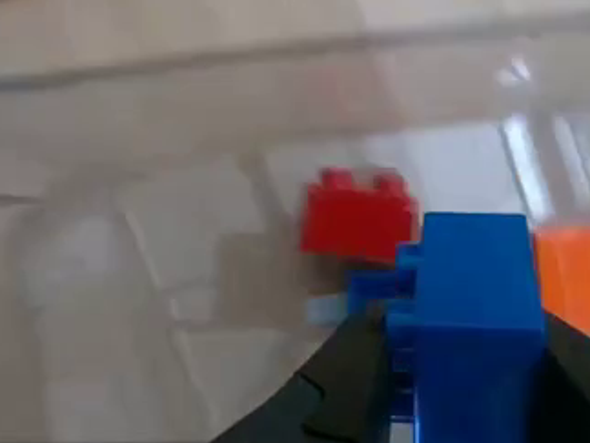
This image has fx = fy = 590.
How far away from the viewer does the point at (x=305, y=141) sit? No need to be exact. 20cm
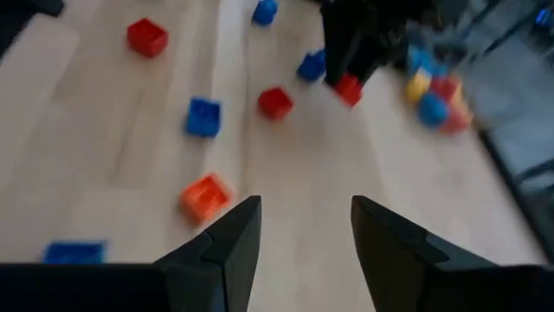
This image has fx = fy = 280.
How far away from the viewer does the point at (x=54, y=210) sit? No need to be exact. 21cm
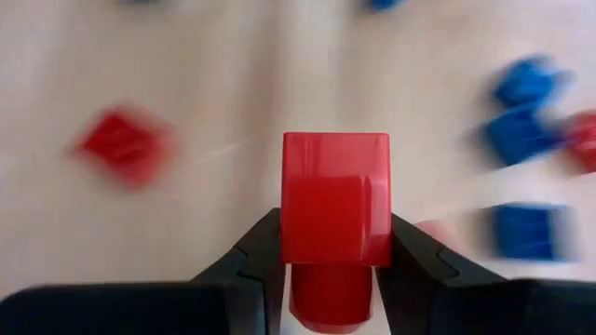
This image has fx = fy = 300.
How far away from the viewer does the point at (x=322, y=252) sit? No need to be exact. 8cm
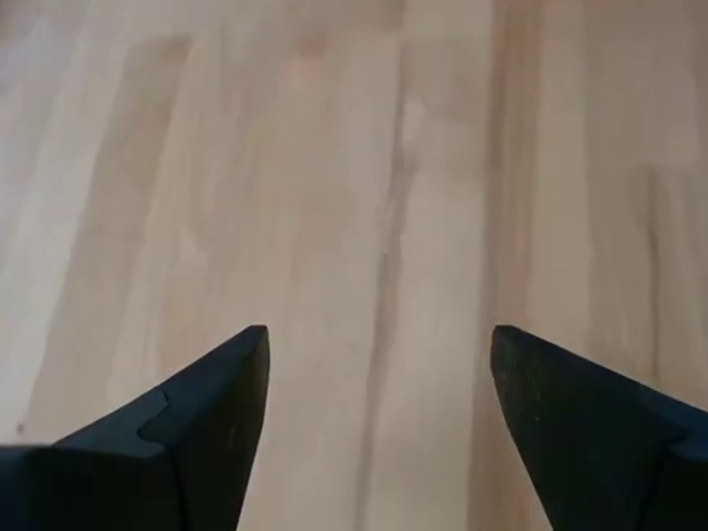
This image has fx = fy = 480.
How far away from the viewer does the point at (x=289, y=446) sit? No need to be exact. 22cm
